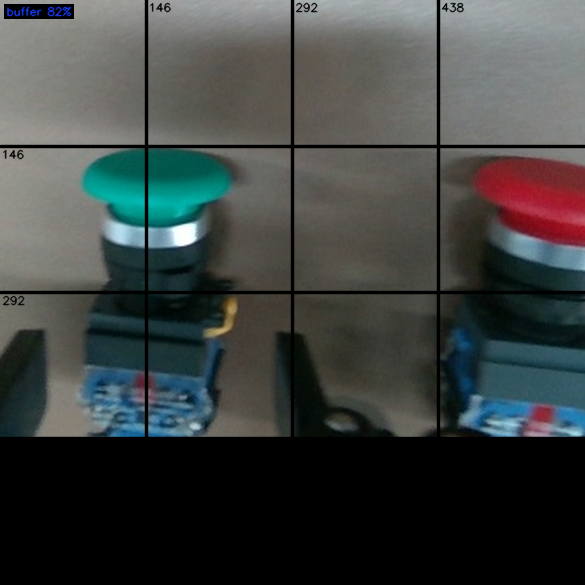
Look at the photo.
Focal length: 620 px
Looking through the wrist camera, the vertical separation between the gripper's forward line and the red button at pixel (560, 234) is four centimetres up.
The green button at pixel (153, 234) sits four centimetres from the gripper's fingertips.
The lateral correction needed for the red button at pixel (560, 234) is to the right.
